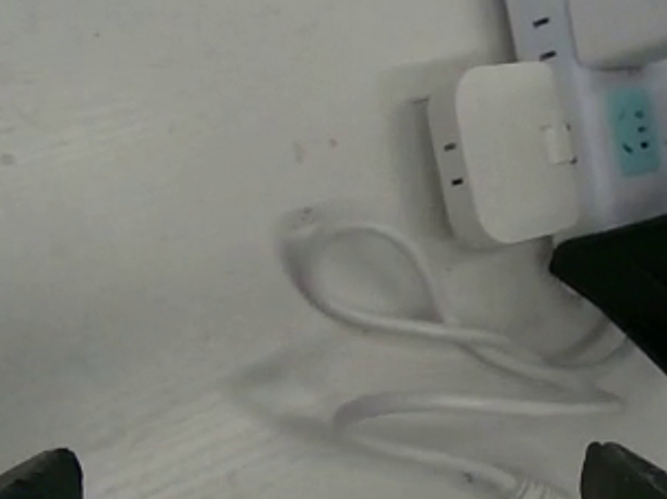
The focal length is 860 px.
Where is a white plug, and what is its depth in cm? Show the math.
Position in the image: (505, 152)
Edge pixels: (486, 66), (522, 240)
Size in pixels = sqrt((522 - 486)^2 + (240 - 66)^2) = 178 px
Physical size ≈ 6.6 cm
Distance from the camera = focal length * physical size / size in pixels = 860 * 6.6 / 178 = 31.9 cm
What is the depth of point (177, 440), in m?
0.27
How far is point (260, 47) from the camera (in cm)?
29.2
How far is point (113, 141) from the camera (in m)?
0.26
